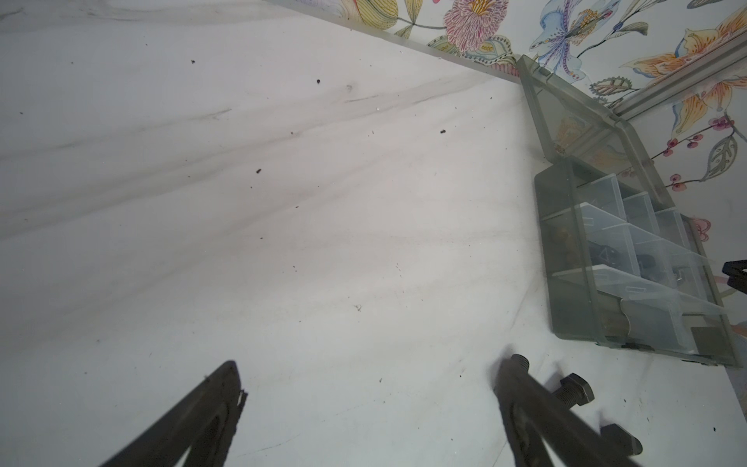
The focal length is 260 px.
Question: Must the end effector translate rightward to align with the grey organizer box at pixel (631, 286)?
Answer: yes

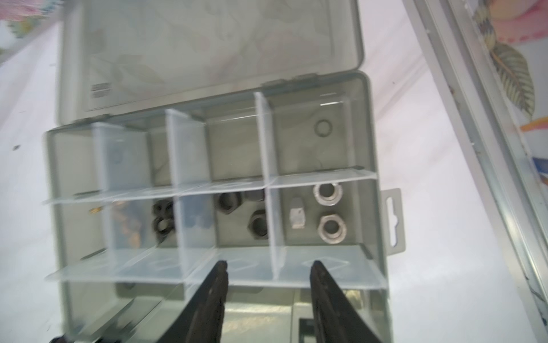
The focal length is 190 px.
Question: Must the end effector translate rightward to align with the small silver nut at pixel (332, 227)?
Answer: yes

